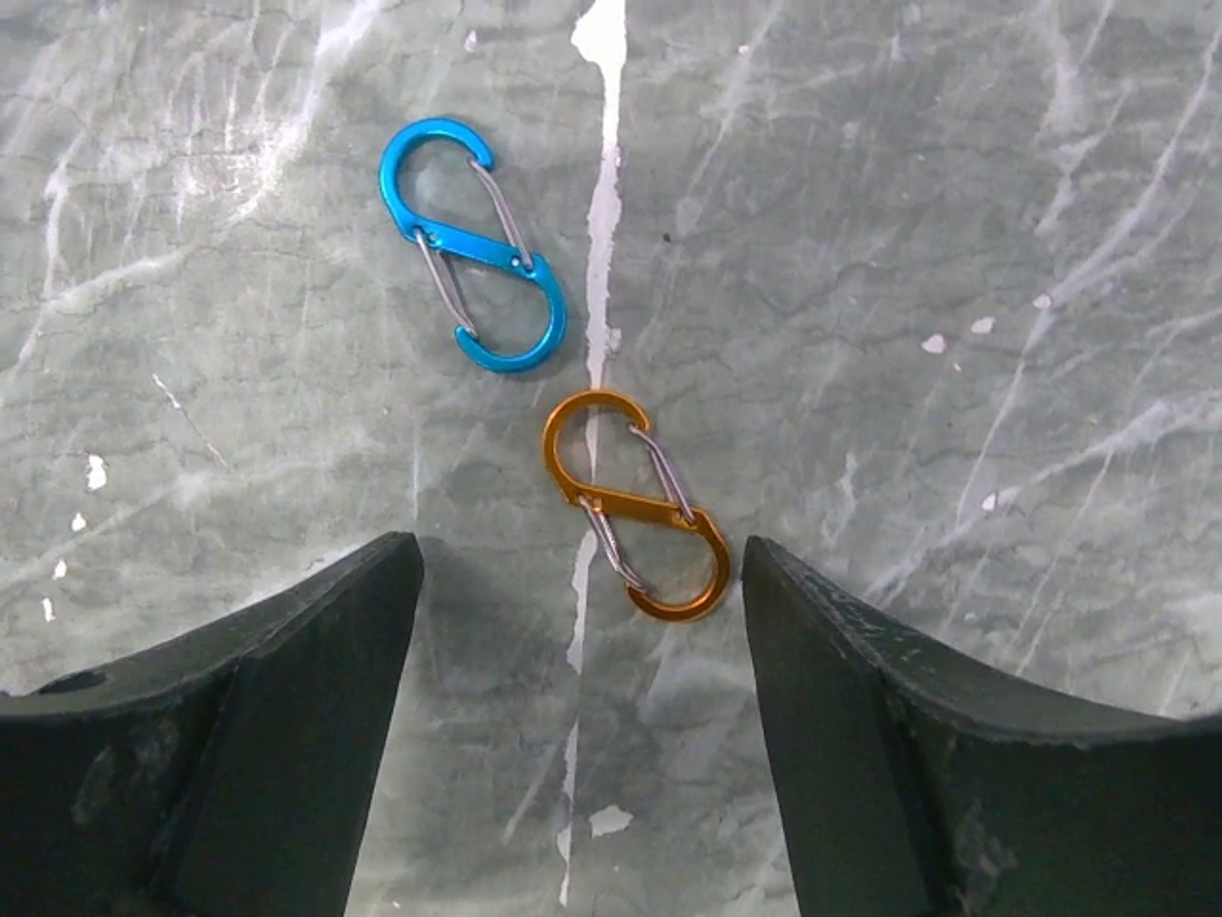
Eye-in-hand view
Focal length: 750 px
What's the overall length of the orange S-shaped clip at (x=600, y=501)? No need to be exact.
About 2 in.
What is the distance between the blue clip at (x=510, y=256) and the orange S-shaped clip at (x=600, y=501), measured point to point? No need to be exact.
About 2 in.
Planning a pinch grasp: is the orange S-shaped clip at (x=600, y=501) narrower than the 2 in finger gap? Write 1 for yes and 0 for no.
1
